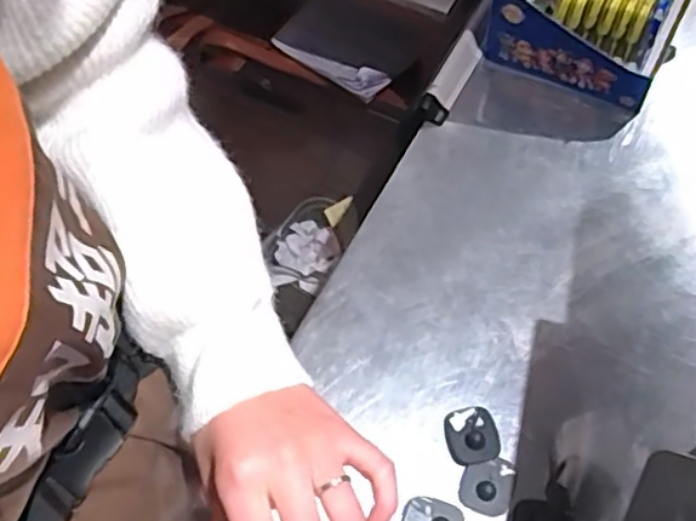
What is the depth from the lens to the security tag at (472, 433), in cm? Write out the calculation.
Opposite edges: (464, 407), (480, 463)
True span across the line of sight ≈ 4.7 cm
Apparent span = √((480 - 464)² + (463 - 407)²) = 58 px
Focal length ≈ 730 px
Distance from the camera = focal length · true span / apparent span = 730 · 4.7 / 58 = 59.2 cm
